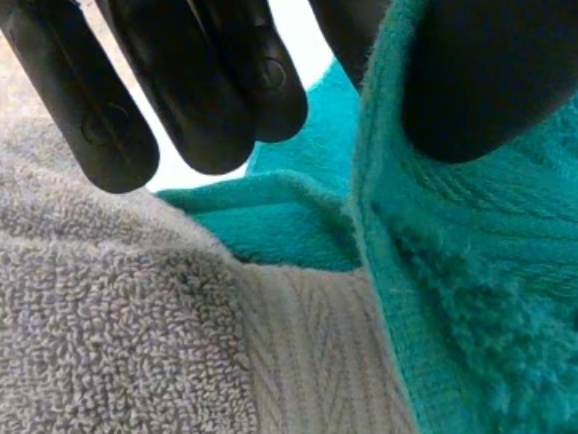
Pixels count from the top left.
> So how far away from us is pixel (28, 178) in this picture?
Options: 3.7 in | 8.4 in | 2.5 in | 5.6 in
8.4 in
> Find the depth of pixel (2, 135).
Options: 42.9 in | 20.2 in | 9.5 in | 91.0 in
9.5 in
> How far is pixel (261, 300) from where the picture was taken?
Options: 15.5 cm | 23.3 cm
15.5 cm
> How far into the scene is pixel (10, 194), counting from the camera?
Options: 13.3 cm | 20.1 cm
20.1 cm
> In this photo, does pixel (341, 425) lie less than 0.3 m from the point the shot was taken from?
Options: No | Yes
Yes
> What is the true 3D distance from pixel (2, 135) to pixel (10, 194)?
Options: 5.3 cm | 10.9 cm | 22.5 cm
5.3 cm
